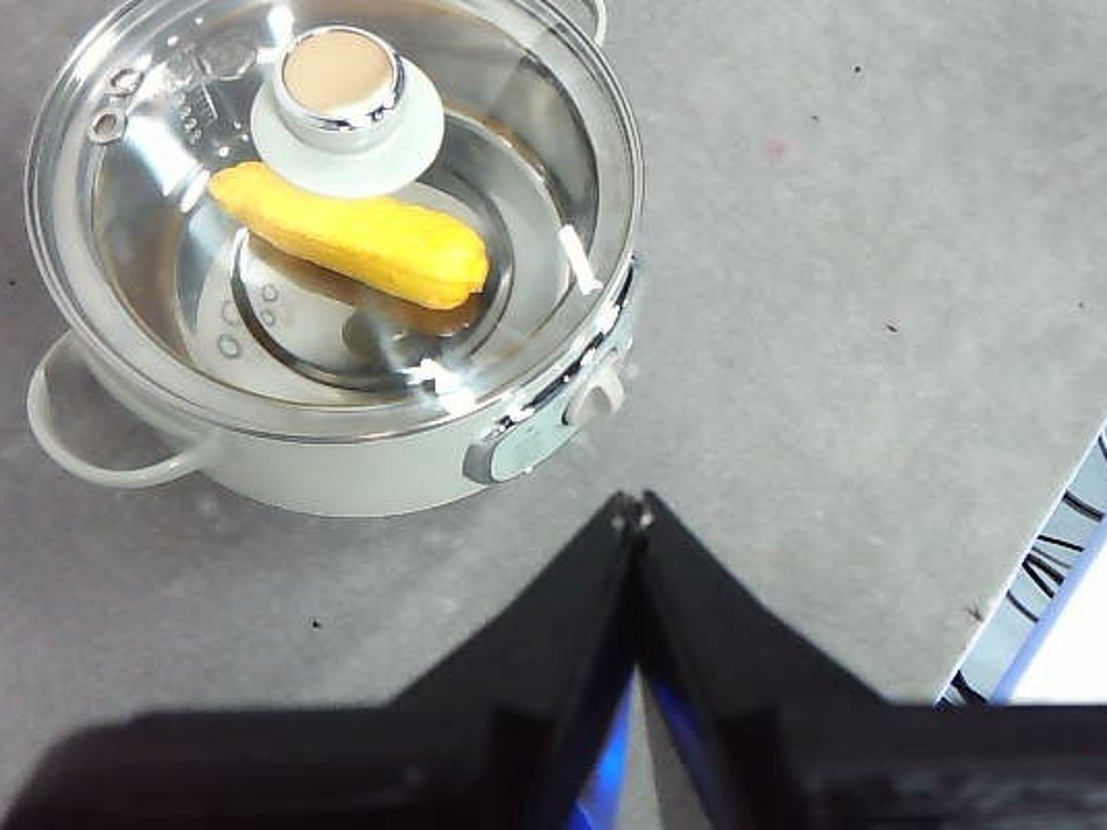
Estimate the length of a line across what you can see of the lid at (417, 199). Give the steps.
Real size ≈ 23.9 cm
Edge pixels: (35, 136), (632, 236)
Size in pixels = √((632 - 35)² + (236 - 136)²) = 605 px
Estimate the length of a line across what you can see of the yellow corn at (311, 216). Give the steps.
Real size ≈ 13.6 cm
Edge pixels: (213, 181), (484, 278)
Size in pixels = √((484 - 213)² + (278 - 181)²) = 288 px
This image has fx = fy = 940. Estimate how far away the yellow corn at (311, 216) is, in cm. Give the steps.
Distance = focal length · real size / size in pixels = 940 · 13.6 / 288 = 44.4 cm
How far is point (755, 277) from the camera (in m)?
0.55
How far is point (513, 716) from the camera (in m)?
0.06
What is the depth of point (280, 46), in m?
0.44
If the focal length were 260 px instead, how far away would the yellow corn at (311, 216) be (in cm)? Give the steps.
Distance = focal length · real size / size in pixels = 260 · 13.6 / 288 = 12.3 cm
